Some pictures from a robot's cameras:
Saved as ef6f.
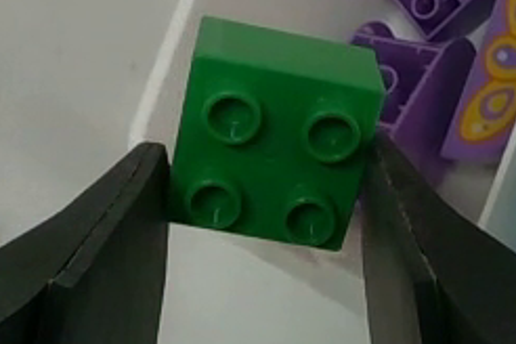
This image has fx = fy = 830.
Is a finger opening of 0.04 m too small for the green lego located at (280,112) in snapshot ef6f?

nope

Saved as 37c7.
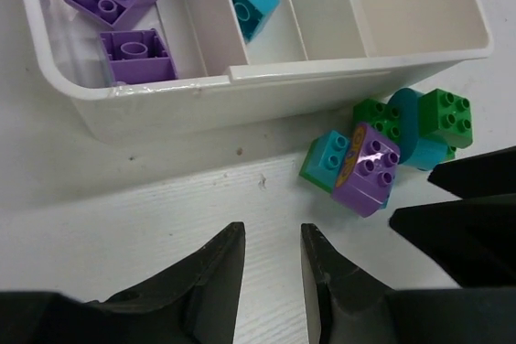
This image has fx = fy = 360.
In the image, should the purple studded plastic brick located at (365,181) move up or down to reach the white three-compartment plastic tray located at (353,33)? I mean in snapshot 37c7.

up

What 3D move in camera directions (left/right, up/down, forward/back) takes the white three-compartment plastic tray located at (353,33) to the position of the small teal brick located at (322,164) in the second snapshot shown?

left 0.019 m, down 0.084 m, forward 0.017 m

